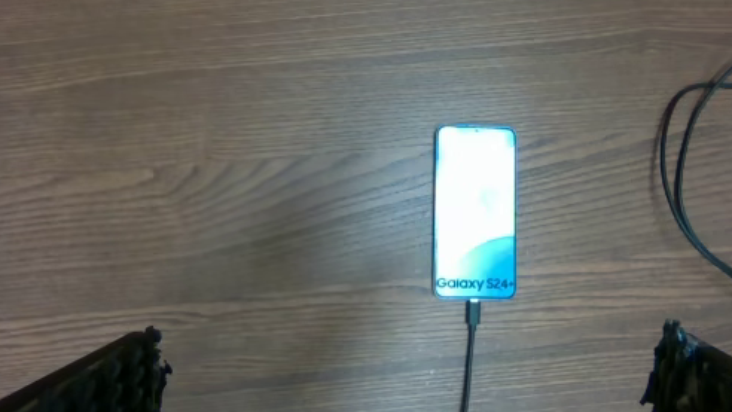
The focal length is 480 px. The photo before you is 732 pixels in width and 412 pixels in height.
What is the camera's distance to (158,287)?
17.32 inches

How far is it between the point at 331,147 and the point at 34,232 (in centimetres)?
27.2

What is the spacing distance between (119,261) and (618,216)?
46.1 cm

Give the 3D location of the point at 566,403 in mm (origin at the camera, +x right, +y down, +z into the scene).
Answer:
(184, 181, 438)

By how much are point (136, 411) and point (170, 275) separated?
0.378m

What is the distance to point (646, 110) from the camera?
45.6 cm

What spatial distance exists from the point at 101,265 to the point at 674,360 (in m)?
0.458

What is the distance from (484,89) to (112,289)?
0.384 metres

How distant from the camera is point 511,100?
45.5 cm

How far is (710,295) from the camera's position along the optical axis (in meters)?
0.445

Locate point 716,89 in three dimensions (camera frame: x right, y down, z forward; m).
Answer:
(0.351, -0.116, 0.458)

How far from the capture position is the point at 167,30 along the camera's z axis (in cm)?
45.6

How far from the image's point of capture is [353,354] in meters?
0.438

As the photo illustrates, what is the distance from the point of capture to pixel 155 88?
452mm

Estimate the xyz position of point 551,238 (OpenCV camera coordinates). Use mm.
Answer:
(174, 31, 447)

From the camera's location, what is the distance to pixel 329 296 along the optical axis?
0.441 m

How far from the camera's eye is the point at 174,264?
1.448 ft

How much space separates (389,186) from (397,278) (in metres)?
0.085
